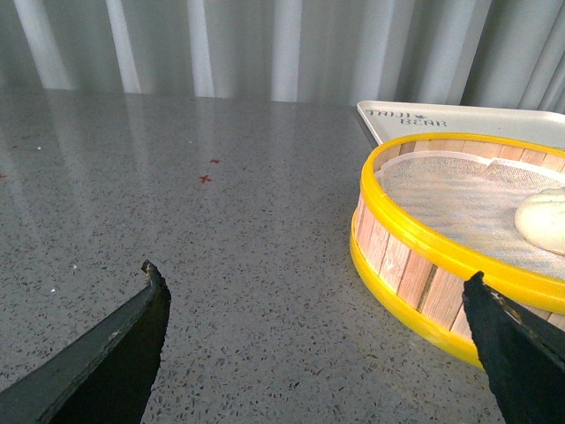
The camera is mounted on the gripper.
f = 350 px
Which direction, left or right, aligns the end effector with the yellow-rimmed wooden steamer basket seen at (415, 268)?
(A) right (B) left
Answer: (A)
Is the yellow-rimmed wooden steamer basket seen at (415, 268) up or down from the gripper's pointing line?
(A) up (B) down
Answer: (B)
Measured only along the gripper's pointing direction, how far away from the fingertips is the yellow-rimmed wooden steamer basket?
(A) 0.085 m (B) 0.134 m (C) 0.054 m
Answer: (A)
